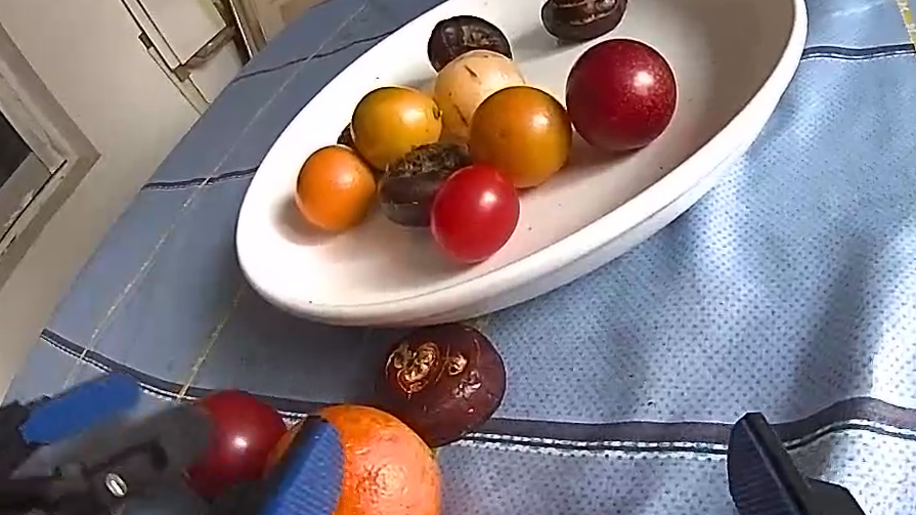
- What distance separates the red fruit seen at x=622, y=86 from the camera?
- 202 millimeters
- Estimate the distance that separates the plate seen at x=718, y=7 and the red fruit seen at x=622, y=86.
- 96 millimeters
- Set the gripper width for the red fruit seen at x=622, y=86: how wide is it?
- 37 millimeters
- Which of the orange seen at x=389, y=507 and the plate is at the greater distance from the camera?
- the plate
